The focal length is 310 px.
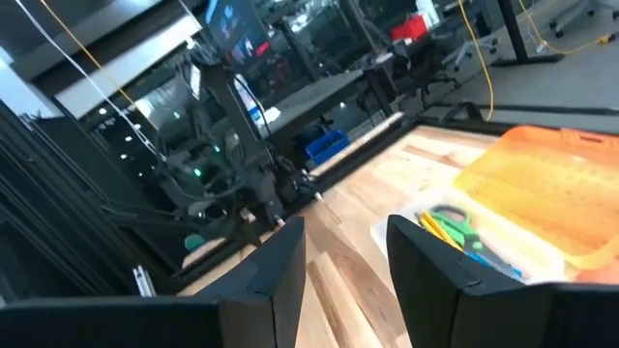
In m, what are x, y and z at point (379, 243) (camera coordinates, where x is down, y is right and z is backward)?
(0.100, 0.092, -0.450)

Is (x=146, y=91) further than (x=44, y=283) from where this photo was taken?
Yes

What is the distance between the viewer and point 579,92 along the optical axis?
2.051 metres

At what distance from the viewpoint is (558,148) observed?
39.5 cm

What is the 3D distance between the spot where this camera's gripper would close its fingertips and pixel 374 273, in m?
0.351

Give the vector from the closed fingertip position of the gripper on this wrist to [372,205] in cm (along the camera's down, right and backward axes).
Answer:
(4.0, 9.6, -47.5)

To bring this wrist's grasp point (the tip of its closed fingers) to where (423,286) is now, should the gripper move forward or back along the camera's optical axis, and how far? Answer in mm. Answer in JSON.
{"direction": "back", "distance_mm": 34}

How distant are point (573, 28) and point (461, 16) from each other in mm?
1365

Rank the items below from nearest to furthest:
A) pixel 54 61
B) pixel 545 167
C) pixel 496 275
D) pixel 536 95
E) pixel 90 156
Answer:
1. pixel 496 275
2. pixel 545 167
3. pixel 536 95
4. pixel 90 156
5. pixel 54 61

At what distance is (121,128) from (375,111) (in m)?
2.751

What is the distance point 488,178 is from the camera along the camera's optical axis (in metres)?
0.447

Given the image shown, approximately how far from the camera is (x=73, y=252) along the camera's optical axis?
2.403 m

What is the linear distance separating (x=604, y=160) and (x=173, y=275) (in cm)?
80.6

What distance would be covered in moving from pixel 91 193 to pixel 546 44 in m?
3.663

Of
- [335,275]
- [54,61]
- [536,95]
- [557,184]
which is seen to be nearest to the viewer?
[557,184]

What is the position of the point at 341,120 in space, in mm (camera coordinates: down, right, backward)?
(-606, 298, -3569)

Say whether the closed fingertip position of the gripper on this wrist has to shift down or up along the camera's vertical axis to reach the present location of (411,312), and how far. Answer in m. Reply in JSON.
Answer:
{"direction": "down", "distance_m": 0.018}

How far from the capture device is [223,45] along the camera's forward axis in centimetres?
136.5

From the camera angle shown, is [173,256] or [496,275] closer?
[496,275]

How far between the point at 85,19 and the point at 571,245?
385.8 cm

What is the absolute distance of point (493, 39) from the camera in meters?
3.471

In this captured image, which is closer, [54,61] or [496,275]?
[496,275]

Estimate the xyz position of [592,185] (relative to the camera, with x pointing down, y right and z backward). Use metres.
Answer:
(0.012, 0.302, -0.339)

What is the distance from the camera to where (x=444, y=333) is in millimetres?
66

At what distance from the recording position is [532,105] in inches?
87.79

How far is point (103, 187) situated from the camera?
100.70 inches

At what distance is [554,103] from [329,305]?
2.412 meters
